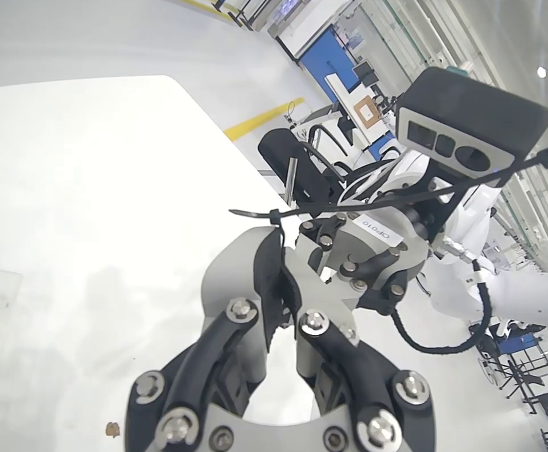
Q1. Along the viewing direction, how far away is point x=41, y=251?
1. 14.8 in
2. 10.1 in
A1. 2

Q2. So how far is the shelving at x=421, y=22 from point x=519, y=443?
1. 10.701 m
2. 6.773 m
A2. 2

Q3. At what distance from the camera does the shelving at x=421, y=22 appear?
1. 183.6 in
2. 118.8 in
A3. 1

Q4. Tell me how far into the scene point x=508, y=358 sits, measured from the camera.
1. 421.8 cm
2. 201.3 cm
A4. 1

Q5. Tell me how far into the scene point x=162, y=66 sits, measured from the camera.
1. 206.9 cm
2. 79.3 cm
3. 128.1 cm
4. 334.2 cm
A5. 1

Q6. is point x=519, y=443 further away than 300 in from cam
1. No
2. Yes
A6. 1

